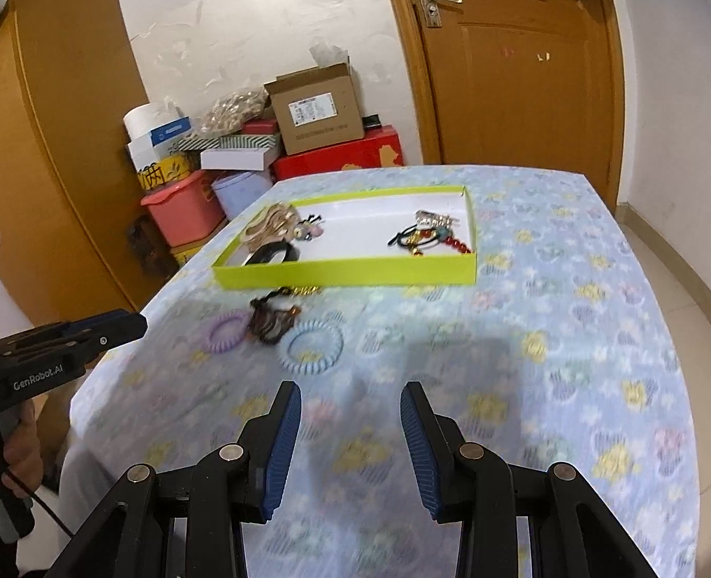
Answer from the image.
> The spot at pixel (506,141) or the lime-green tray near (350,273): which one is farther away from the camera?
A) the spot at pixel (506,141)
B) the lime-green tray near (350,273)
A)
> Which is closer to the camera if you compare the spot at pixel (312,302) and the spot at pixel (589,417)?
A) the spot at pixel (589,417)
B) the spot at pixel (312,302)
A)
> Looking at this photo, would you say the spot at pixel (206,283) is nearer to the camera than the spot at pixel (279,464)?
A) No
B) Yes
A)
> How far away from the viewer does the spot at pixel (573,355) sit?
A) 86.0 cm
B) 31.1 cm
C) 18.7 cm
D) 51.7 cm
C)
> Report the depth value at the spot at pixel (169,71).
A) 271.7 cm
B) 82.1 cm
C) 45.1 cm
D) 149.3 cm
B)
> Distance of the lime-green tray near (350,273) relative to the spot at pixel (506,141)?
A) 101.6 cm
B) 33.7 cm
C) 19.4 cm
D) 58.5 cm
A)
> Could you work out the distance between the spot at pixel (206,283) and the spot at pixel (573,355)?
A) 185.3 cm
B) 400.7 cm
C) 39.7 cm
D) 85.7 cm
C)
